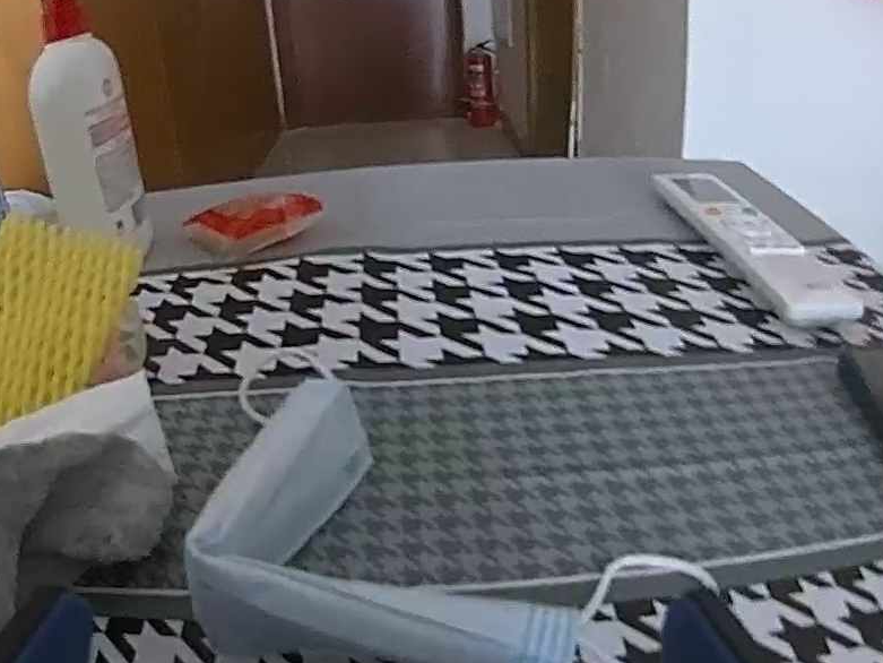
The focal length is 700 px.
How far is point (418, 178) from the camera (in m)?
0.492
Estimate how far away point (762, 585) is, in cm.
17.8
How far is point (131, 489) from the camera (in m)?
0.202
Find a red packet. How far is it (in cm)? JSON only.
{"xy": [254, 217], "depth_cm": 38.5}
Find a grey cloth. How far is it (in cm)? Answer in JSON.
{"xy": [0, 540], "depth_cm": 16.0}
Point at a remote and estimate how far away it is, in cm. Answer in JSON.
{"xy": [758, 246], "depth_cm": 32.0}
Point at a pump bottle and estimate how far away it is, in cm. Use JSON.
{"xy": [85, 121], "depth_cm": 34.0}
